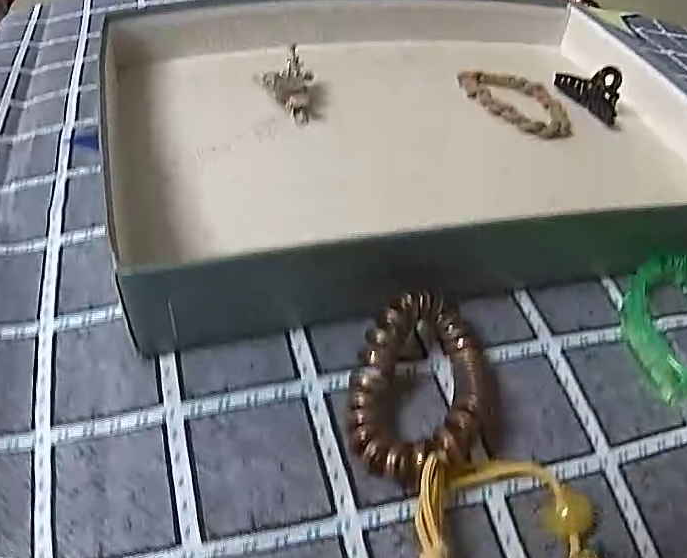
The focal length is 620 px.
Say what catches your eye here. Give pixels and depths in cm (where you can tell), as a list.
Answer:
- yellow cord bracelet [481, 552]
- desk [44, 461]: 14.8 cm
- tray [384, 263]: 17.4 cm

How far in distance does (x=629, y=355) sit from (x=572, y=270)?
0.116ft

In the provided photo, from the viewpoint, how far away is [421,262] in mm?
180

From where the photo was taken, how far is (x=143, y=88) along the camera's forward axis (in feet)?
0.943

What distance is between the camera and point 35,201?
0.746 ft

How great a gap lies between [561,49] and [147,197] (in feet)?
0.980

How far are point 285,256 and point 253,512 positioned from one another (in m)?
0.066

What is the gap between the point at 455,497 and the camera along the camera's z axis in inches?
5.89

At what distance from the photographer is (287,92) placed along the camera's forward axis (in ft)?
0.916

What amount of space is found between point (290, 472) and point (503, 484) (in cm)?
5.7

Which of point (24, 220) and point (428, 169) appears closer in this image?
point (24, 220)

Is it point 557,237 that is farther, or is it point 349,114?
point 349,114

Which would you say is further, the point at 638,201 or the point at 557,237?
the point at 638,201

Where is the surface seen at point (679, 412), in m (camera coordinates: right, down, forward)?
(0.110, 0.039, 0.176)

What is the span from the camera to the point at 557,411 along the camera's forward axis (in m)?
0.173

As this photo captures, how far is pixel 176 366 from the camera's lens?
173 mm

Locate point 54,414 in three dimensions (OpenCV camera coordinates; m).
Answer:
(-0.082, 0.037, 0.159)

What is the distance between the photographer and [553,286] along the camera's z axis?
21.1cm
